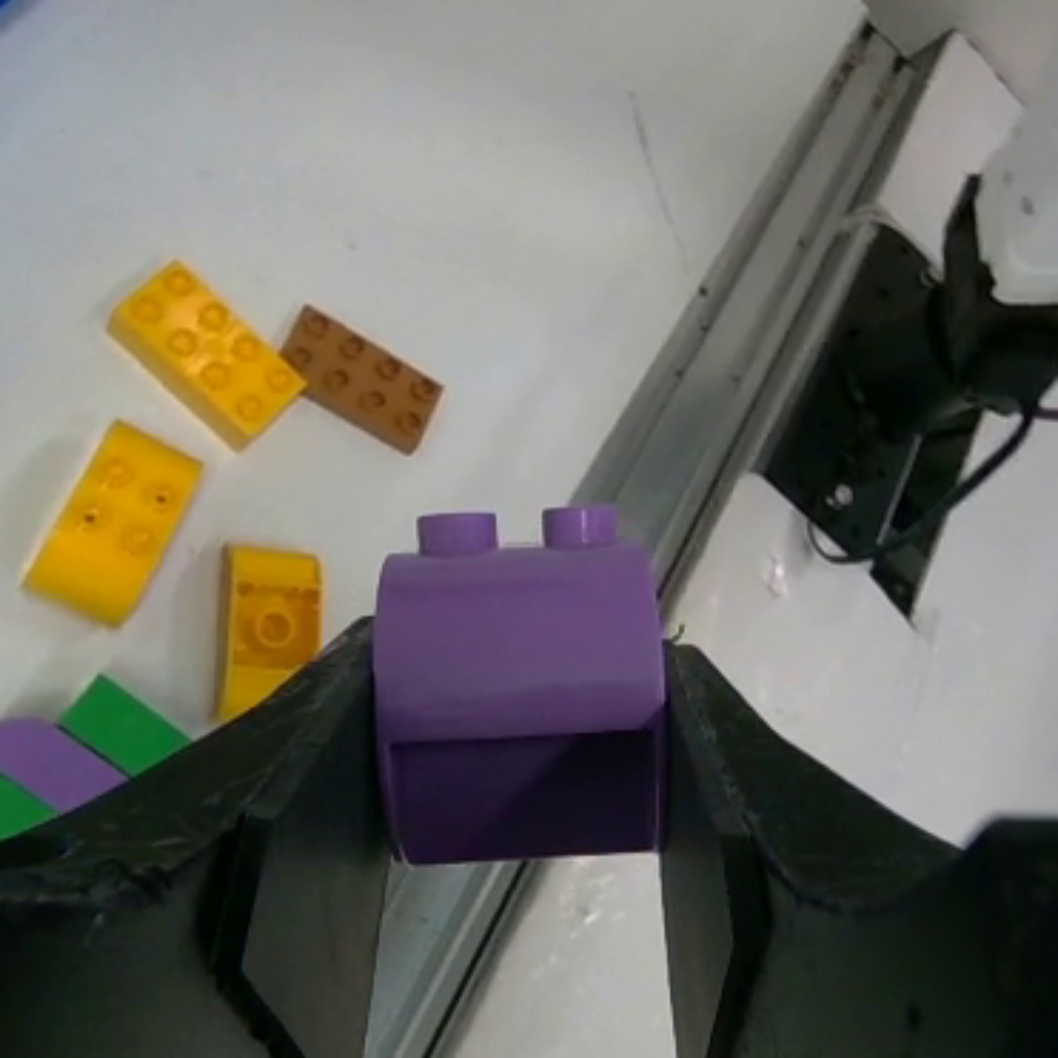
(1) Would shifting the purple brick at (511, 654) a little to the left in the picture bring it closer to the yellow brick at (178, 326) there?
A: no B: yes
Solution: B
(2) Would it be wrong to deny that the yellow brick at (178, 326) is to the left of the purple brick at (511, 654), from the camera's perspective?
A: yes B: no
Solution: A
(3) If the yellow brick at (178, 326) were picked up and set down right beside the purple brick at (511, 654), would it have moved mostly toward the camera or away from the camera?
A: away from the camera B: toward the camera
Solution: B
